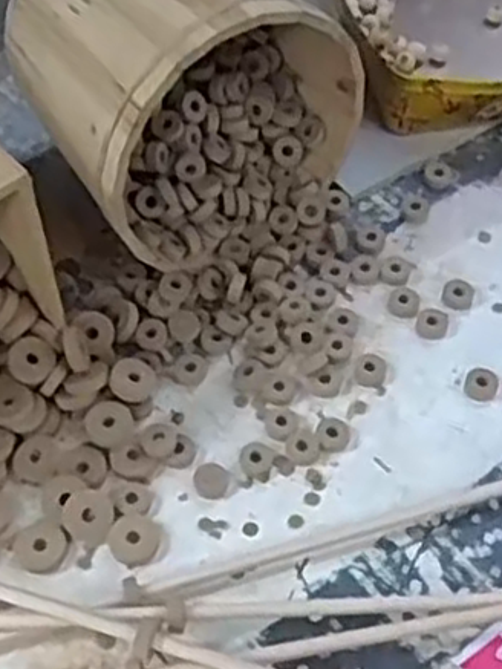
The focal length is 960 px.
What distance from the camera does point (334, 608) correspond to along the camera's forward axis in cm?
62.5

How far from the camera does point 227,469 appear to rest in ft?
2.296

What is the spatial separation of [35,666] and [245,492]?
0.603 ft

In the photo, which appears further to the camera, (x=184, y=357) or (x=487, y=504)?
(x=184, y=357)

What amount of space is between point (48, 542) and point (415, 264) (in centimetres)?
37.5

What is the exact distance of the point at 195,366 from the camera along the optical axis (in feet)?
2.472

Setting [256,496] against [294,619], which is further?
[256,496]

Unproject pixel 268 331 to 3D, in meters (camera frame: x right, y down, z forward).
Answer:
(0.014, -0.002, 0.763)

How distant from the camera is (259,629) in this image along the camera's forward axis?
631mm

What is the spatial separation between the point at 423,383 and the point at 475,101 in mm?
279

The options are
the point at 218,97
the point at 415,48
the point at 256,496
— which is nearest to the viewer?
the point at 256,496

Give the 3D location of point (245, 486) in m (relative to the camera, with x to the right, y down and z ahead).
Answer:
(-0.004, 0.110, 0.696)

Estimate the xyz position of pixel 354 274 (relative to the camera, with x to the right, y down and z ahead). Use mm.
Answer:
(86, -50, 796)

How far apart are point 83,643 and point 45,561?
6.6 centimetres

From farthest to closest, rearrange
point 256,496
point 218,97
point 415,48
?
point 415,48 → point 218,97 → point 256,496

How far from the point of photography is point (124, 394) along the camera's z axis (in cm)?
72.4

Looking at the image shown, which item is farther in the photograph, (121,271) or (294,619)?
(121,271)

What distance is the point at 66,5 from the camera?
72.9cm

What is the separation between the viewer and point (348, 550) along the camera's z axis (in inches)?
26.18

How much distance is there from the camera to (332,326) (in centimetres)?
76.7

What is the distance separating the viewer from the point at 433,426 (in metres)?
0.719

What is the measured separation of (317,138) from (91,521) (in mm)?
373

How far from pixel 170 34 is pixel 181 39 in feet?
0.039
